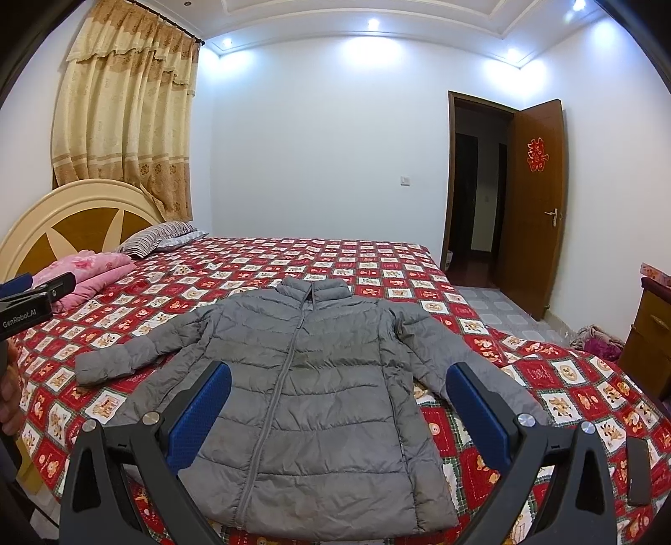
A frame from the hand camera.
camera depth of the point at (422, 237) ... 2.436m.
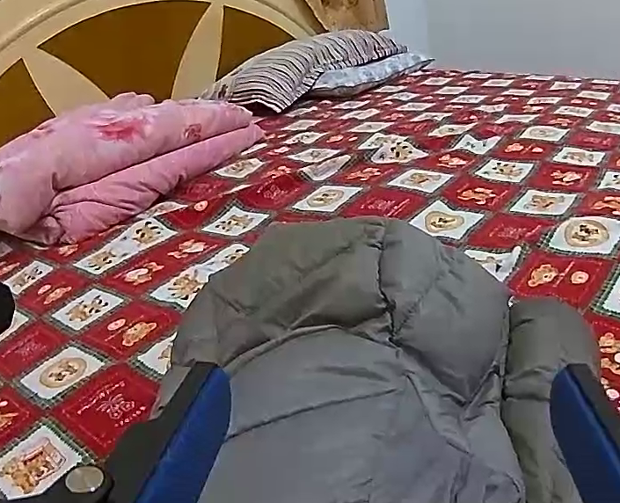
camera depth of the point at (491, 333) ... 0.315m.
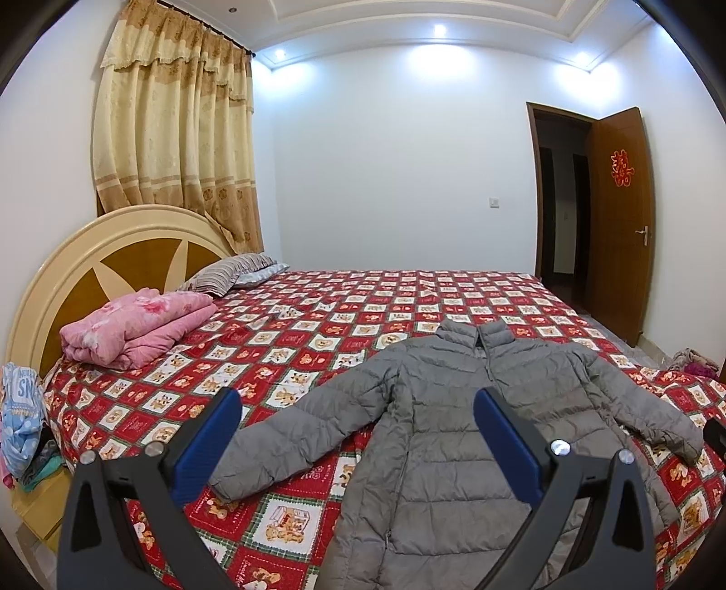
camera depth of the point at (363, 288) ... 1.258m.
